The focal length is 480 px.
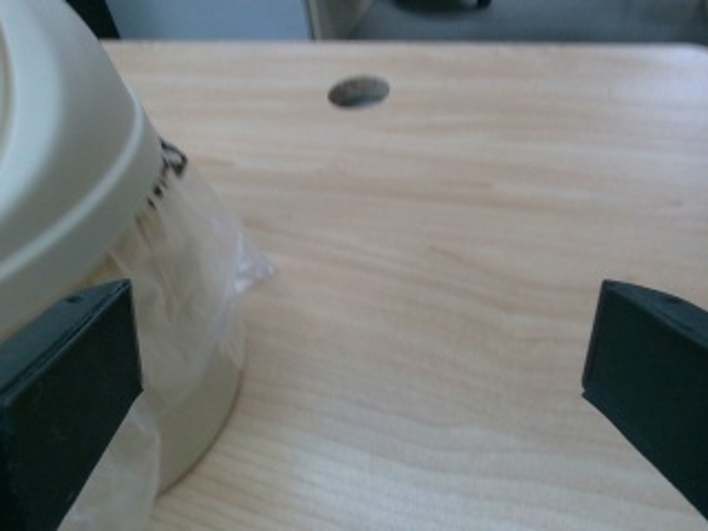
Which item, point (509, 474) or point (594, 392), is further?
point (509, 474)

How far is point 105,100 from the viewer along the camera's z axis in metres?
0.120

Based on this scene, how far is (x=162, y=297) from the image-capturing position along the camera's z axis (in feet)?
0.476

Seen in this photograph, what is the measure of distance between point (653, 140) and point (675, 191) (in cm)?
4.6

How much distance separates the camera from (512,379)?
0.212 metres

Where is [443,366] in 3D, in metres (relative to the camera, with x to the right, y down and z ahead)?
(0.040, 0.045, 0.219)

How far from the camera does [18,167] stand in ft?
0.325

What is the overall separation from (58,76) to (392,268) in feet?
0.598

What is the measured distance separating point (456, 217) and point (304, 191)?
97 mm

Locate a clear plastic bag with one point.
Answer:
[184,275]

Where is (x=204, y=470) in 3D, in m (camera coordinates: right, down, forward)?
(-0.063, 0.086, 0.198)

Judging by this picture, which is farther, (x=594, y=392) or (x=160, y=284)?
(x=160, y=284)

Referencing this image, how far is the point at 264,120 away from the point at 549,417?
0.284 m

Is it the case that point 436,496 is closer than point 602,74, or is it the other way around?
point 436,496

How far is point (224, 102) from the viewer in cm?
39.4

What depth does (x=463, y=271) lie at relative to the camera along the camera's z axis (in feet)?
0.830

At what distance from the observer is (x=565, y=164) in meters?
0.297

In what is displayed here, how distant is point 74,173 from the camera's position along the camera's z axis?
0.108 m
